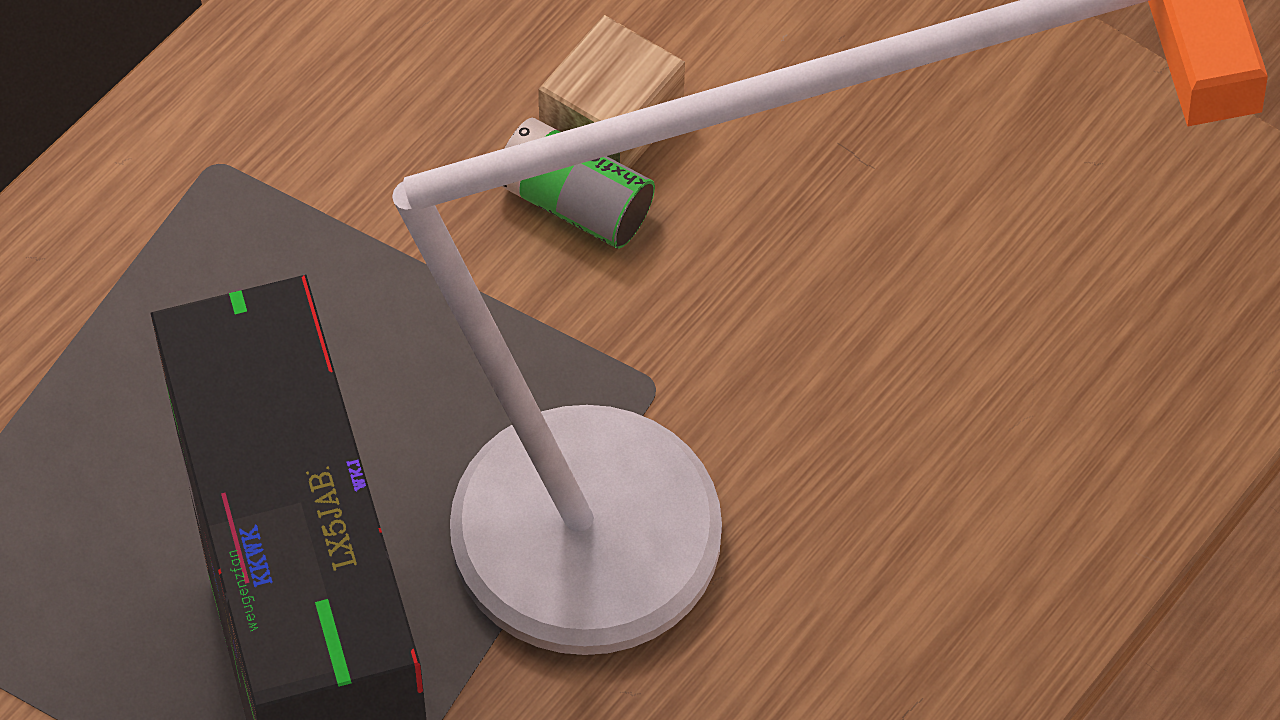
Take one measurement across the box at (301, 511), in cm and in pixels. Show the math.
Physical span ~ 6.1 cm
Endpoints: (201, 538), (370, 494)
Span in pixels = sqrt((370 - 201)**2 + (538 - 494)**2) = 175 px
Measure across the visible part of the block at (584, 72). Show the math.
Physical span ~ 5.6 cm
Endpoints: (541, 85), (664, 50)
Span in pixels = sqrt((664 - 541)**2 + (85 - 50)**2) = 128 px
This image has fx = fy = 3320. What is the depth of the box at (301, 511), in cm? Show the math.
Distance = focal length * physical span / span in pixels = 3320 * 6.1 / 175 = 115.7 cm
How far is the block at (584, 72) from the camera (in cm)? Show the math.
Distance = focal length * physical span / span in pixels = 3320 * 5.6 / 128 = 145.2 cm
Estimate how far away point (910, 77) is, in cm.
148.1
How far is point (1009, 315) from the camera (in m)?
1.419
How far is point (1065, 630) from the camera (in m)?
1.344
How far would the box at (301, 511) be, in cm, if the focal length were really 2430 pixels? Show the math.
Distance = focal length * physical span / span in pixels = 2430 * 6.1 / 175 = 84.7 cm
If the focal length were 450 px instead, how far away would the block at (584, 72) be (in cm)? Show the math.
Distance = focal length * physical span / span in pixels = 450 * 5.6 / 128 = 19.7 cm
